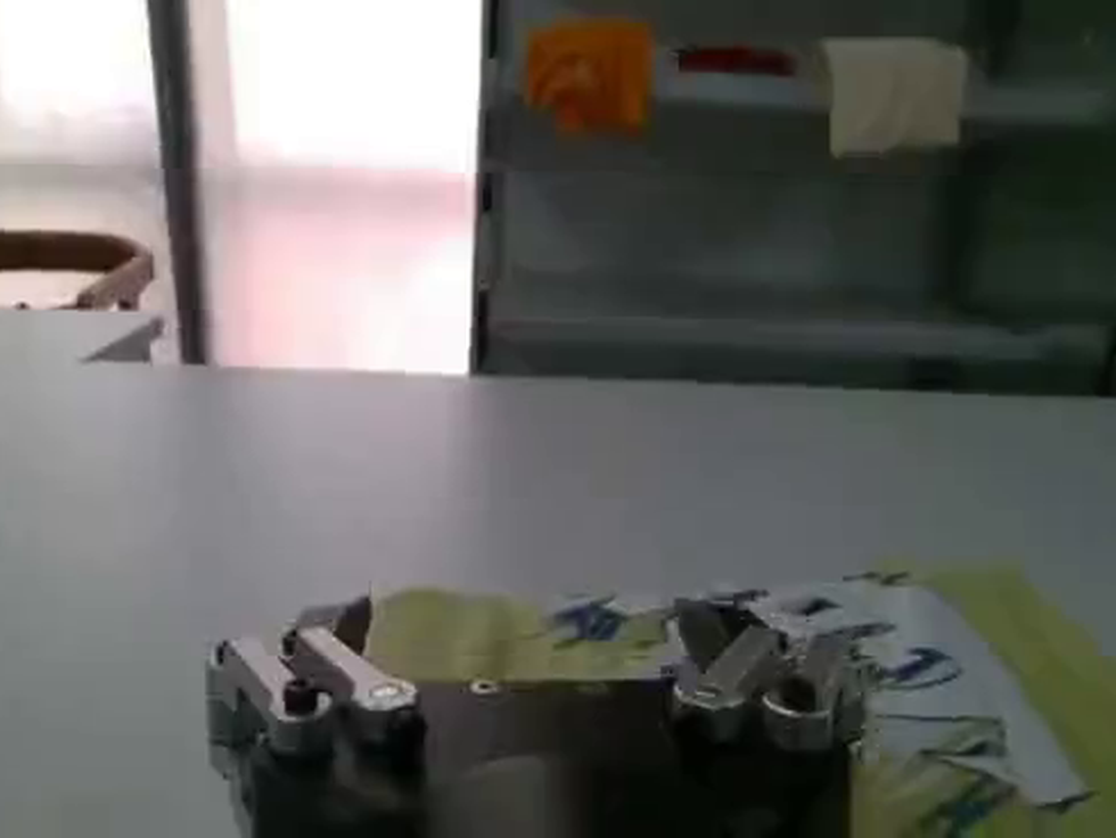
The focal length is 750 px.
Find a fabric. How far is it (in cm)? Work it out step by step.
Position in the image: (900, 76)
Edge pixels: (832, 97), (962, 97)
Apparent size = 962 − 832 = 130 px
Actual size ≈ 19.1 cm
Depth = focal length × actual size / apparent size = 750 × 19.1 / 130 = 110.2 cm
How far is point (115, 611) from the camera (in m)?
0.317
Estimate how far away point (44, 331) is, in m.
0.750
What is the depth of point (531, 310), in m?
1.208
